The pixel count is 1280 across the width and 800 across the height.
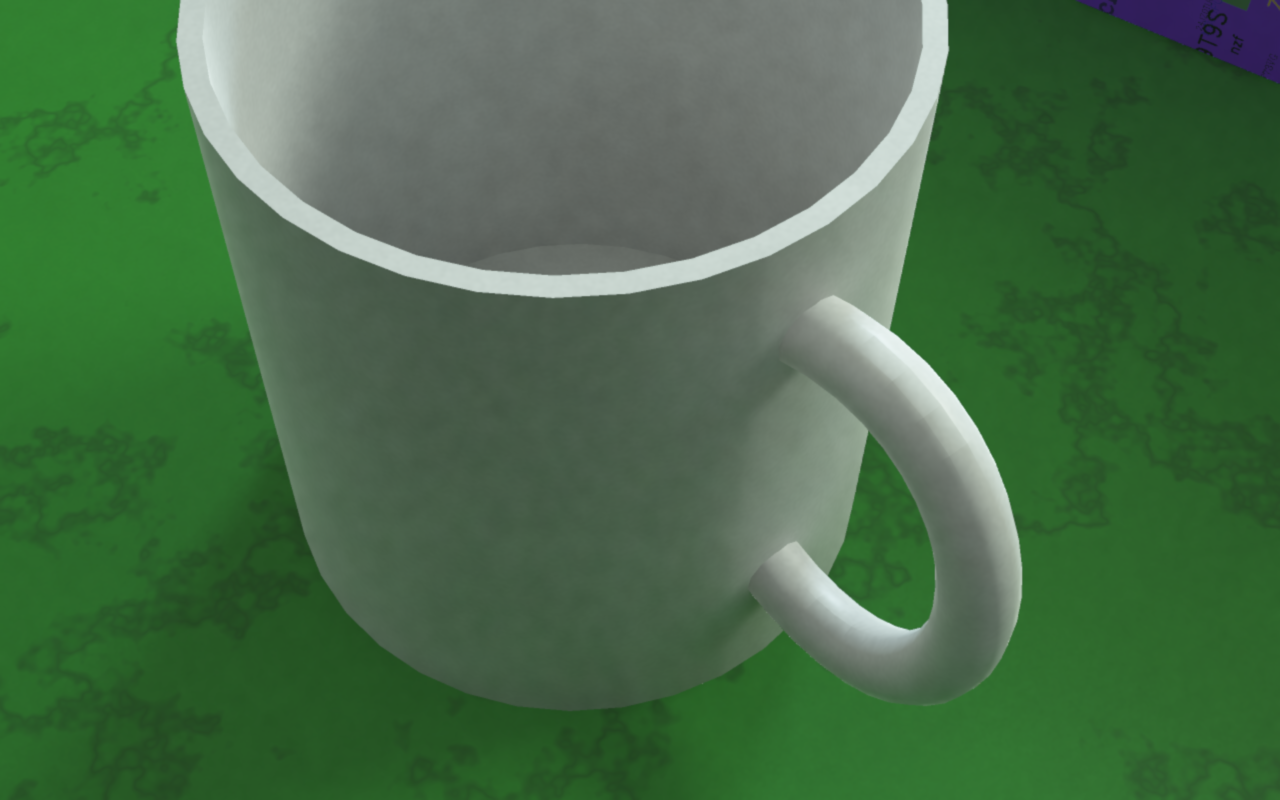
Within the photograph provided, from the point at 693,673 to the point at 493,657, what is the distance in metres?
0.03

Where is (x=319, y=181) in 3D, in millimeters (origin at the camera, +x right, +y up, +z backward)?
(-48, 33, -262)

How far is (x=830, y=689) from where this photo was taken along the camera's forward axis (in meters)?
0.27

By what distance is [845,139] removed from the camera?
9.94 inches

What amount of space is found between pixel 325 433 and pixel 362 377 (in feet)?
0.07

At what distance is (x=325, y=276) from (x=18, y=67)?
0.18 metres

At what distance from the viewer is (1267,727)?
10.32 inches

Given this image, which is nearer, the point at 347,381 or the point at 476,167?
the point at 347,381

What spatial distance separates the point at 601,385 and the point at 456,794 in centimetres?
8.6

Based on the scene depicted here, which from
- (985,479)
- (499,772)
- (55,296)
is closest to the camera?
(985,479)

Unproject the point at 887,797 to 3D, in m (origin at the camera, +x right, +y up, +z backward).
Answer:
(0.036, -0.058, -0.255)

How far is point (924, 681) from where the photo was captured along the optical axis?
8.60 inches

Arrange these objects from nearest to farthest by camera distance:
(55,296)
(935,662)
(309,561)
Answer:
1. (935,662)
2. (309,561)
3. (55,296)

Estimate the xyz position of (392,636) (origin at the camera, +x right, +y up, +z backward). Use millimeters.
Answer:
(-37, -35, -262)

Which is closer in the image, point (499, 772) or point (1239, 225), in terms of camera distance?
point (499, 772)

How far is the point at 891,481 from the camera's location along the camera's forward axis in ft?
0.94

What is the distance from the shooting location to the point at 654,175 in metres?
0.29

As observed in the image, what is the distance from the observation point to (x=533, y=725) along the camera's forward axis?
0.855 feet

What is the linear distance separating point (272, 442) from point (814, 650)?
0.10m

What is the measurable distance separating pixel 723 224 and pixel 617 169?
20mm

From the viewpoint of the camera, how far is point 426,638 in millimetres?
254

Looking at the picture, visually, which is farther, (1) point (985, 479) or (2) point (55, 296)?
(2) point (55, 296)

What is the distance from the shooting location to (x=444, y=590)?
23.9 centimetres
